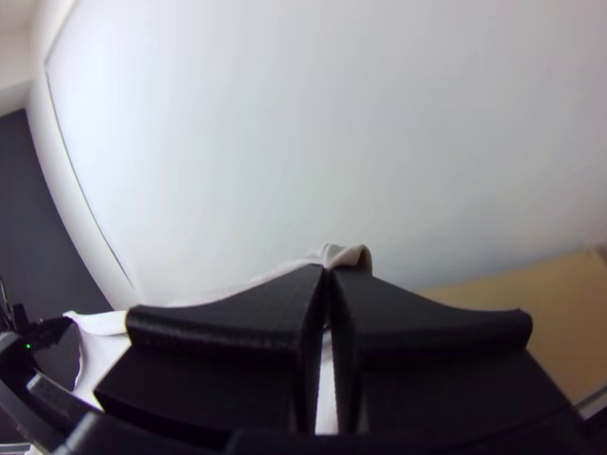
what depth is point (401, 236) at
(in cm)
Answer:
Estimated at 56.7 cm.
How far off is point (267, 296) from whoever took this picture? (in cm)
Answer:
I'd say 6.5 cm.
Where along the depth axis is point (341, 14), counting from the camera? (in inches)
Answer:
Approximately 15.6 in.
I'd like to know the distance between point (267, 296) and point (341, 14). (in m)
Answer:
Roughly 0.508 m.
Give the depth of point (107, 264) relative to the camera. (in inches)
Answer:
Around 45.5 in.
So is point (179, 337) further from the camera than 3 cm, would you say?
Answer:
Yes.
